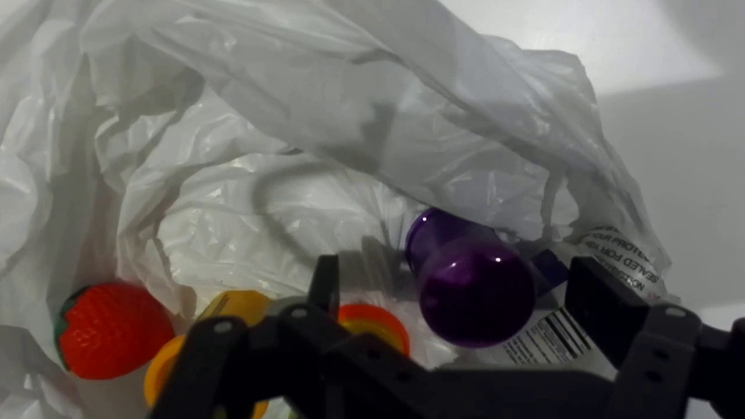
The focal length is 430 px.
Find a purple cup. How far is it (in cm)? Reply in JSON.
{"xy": [477, 297], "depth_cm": 16.2}
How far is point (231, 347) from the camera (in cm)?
10.0
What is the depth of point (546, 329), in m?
0.177
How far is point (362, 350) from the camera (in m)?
0.092
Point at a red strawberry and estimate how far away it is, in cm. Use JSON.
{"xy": [113, 330], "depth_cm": 18.8}
